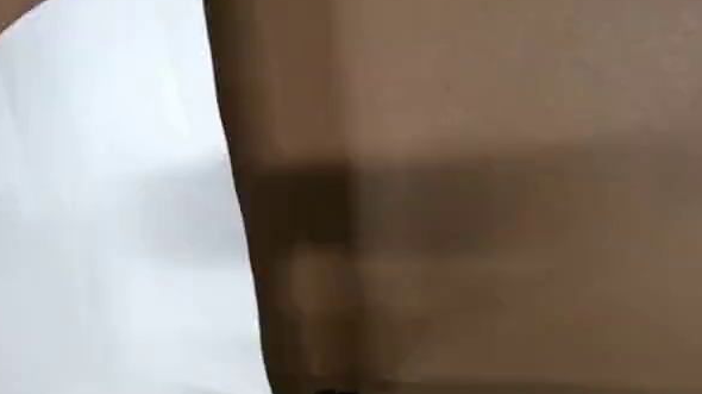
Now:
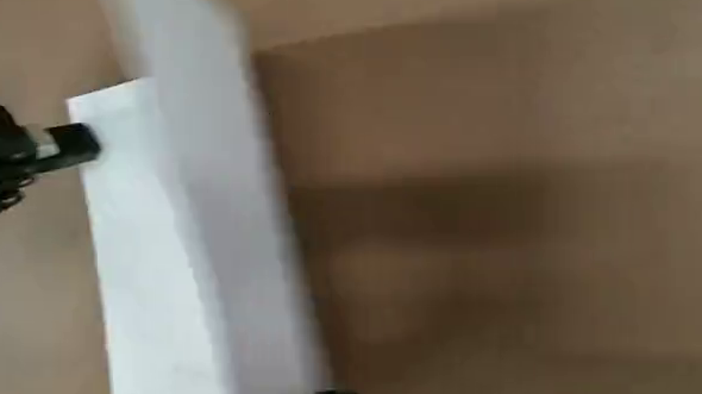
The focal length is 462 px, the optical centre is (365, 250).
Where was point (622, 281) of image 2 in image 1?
[392, 300]
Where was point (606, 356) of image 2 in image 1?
[386, 382]
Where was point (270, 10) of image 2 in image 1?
out of view
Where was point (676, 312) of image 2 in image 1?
[444, 333]
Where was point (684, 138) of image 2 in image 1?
[430, 141]
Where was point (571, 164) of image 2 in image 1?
[329, 172]
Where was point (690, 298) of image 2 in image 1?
[455, 317]
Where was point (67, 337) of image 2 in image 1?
out of view
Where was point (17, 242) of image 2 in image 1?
out of view
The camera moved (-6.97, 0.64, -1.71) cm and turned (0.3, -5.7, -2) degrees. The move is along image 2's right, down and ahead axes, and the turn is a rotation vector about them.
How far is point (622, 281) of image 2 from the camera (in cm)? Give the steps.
Match in image 1: (392, 300)
Lens distortion: small
With the camera's turn undone = (392, 300) rotated by (-0.3, 5.7, 2) degrees = (437, 305)
Parallax in x = 437 - 622 = -185 px
Pixels from centre = 437 - 365 = 72 px
Depth = (focal length * move right - pixels from centre * move ahead) / parallax = (462 * (-6.97) - 72 * (-1.71)) / (-185) = (-3220.14 - (-123.12)) / (-185) = -3097.02 / (-185) = 16.7 cm
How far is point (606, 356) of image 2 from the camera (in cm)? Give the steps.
Match in image 1: (386, 382)
Lens distortion: small
With the camera's turn undone = (386, 382) rotated by (-0.3, 5.7, 2) degrees = (428, 387)
Parallax in x = 428 - 606 = -178 px
Pixels from centre = 428 - 365 = 63 px
Depth = (focal length * move right - pixels from centre * move ahead) / parallax = (462 * (-6.97) - 63 * (-1.71)) / (-178) = (-3220.14 - (-107.73)) / (-178) = -3112.41 / (-178) = 17.5 cm
